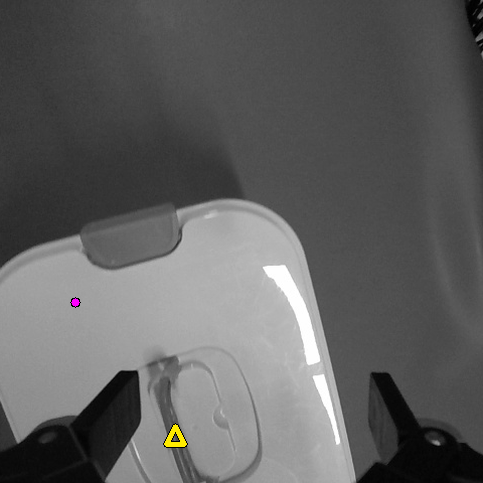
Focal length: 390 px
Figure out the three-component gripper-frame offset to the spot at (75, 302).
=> left by 12.5 centimetres, up by 1.6 centimetres and forward by 9.6 centimetres
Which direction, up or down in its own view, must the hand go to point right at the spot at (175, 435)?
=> down
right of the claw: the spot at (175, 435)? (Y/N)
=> N
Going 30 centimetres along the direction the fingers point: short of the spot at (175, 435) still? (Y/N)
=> N
